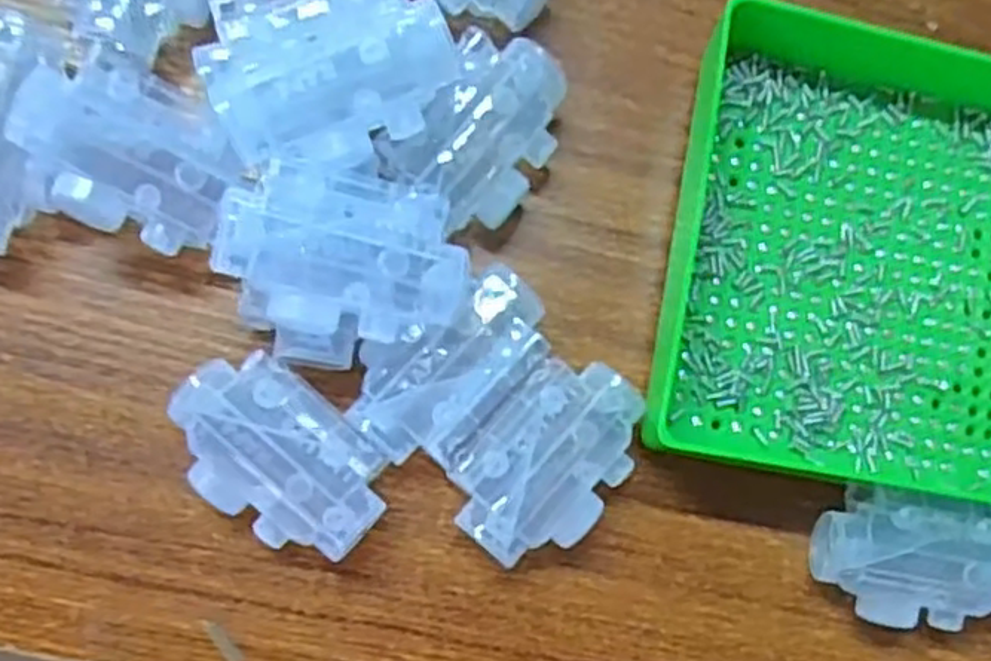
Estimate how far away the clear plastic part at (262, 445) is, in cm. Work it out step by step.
Endpoints: (184, 380), (366, 535)
Physical size ≈ 7.5 cm
Size in pixels = √((366 - 184)² + (535 - 380)²) = 239 px
Focal length ≈ 910 px
Depth = focal length × physical size / size in pixels = 910 × 7.5 / 239 = 28.6 cm
